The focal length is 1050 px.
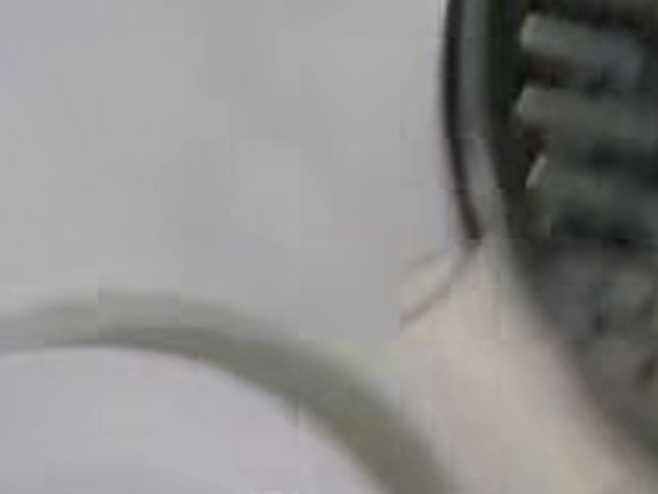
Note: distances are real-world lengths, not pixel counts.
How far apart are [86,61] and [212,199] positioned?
0.082 metres

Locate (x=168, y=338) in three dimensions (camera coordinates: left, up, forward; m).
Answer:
(0.071, -0.043, 0.499)

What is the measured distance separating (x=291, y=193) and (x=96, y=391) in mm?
125

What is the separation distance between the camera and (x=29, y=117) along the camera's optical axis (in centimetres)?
50.2

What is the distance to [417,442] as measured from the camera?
1.634 ft

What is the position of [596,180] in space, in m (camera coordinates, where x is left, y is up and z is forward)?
(-0.088, 0.022, 0.334)

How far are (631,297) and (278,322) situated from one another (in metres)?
0.207

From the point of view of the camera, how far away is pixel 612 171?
0.335 metres

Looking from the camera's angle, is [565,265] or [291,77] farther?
[291,77]

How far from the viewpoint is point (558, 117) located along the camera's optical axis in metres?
0.334

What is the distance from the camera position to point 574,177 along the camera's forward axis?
334mm

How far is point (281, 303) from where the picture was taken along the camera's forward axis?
1.639 feet

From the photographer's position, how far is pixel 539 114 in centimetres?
33.4

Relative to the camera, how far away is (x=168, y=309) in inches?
19.67

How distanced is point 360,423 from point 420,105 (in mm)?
153

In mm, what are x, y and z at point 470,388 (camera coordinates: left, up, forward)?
(-69, -69, 500)

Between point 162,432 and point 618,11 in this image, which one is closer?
point 618,11

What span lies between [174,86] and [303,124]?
60 mm

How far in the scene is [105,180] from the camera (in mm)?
501

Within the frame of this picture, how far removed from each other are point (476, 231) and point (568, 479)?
23.9 cm
